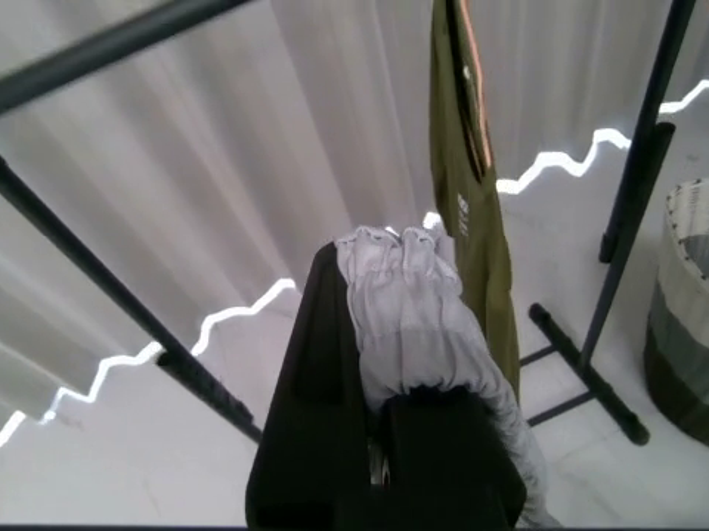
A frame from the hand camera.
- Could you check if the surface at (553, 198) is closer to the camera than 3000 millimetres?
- Yes
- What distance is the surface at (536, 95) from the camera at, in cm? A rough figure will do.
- 144 centimetres
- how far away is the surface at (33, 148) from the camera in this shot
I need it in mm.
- 933 millimetres
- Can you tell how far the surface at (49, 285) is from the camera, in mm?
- 1198 millimetres
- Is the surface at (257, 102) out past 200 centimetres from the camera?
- No
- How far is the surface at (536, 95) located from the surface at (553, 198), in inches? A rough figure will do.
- 14 inches
